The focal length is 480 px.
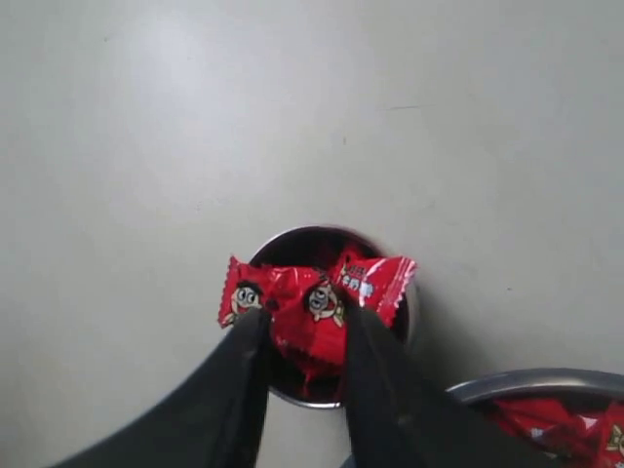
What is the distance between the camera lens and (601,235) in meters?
0.232

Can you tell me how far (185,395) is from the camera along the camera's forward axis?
0.255ft

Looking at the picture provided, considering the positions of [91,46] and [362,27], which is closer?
[362,27]

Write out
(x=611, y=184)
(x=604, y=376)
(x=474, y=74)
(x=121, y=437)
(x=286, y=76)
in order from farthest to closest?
(x=286, y=76) → (x=474, y=74) → (x=611, y=184) → (x=604, y=376) → (x=121, y=437)

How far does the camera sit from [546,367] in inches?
9.03

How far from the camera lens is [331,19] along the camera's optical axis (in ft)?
0.913

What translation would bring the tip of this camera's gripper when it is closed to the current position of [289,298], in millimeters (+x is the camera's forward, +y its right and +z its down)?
(47, -7, -2)

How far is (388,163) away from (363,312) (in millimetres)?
158

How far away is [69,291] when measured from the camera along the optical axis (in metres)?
0.289

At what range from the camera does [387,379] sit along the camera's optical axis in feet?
0.272

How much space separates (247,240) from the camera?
27.0 cm

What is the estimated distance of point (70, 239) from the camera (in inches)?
11.56

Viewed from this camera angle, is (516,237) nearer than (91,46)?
Yes

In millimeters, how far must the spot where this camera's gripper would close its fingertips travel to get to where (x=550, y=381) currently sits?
127

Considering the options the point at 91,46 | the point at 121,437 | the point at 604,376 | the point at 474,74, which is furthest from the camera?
the point at 91,46

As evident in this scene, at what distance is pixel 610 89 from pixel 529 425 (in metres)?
0.165

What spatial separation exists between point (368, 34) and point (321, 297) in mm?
170

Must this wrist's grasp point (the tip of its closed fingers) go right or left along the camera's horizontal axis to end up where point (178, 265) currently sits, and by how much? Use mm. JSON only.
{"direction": "left", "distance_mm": 75}

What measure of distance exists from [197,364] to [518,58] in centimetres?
23.6

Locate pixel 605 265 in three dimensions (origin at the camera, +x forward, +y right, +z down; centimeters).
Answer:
(23.0, 14.0, 2.5)

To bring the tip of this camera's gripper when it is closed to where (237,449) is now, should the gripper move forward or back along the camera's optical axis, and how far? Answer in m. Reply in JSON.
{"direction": "back", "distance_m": 0.050}

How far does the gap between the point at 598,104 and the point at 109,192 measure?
10.74 inches

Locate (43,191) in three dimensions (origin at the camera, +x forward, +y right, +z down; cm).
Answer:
(30.3, -16.7, -1.4)

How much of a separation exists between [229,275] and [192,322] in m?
0.101

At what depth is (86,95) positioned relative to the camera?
30.7cm

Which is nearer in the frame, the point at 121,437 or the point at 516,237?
the point at 121,437

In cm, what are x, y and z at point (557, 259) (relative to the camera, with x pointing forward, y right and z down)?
(23.5, 12.0, 2.3)
